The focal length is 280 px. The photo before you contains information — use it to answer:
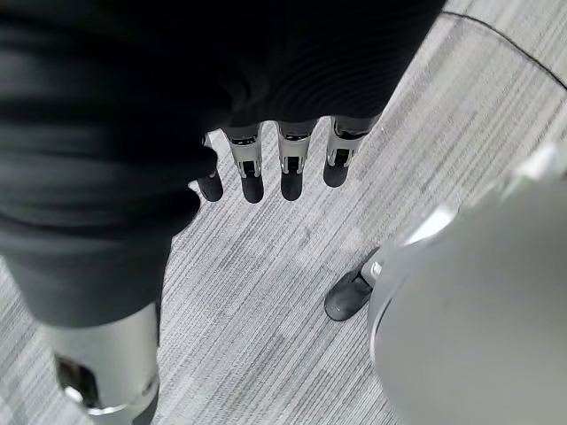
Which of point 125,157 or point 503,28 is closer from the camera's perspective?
point 125,157

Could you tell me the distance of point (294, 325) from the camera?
54.6cm

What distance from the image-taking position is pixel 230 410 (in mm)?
542

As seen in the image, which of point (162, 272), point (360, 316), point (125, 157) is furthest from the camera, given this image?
point (360, 316)

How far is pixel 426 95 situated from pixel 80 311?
666 mm

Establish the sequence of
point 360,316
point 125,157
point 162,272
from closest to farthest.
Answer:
point 125,157 → point 162,272 → point 360,316

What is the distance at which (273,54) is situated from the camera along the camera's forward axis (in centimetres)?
6.9

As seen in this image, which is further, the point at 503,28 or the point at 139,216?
the point at 503,28

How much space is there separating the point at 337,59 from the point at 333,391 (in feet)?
1.98

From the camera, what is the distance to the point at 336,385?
1.775ft

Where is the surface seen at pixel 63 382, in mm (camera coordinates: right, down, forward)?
(-50, 38, 68)

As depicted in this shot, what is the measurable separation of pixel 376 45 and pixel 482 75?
2.217ft

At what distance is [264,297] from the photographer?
0.55m

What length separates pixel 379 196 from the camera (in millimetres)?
547

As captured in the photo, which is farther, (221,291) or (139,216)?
(221,291)

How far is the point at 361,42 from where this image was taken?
0.07m

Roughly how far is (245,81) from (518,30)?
786 millimetres

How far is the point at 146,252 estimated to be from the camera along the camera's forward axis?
0.06m

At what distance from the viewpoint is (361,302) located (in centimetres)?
51.5

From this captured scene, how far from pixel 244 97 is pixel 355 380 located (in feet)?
1.96

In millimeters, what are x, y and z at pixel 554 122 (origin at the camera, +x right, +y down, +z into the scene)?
(561, -201, 542)

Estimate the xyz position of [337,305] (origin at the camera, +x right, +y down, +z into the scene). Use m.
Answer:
(0.129, 0.153, 0.527)

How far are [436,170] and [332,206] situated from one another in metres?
0.21
